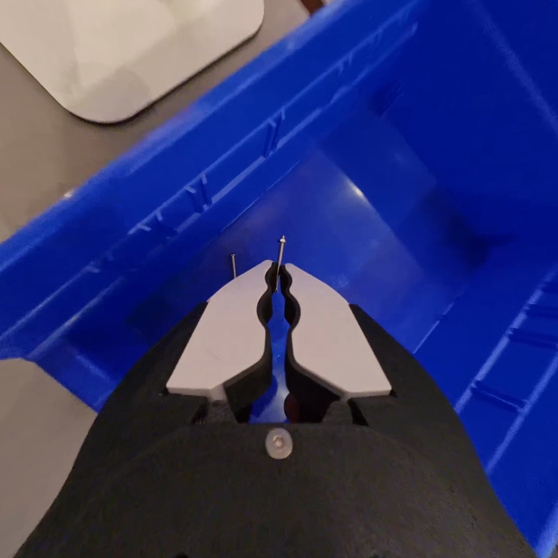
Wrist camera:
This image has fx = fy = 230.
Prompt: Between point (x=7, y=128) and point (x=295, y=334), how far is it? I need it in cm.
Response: Approximately 21.5 centimetres.

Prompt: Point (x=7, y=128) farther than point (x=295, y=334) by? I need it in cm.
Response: Approximately 6.2 centimetres.

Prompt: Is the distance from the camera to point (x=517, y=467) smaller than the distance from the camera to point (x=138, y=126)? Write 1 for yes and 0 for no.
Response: 1

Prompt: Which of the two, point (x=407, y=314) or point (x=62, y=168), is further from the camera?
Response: Point (x=407, y=314).

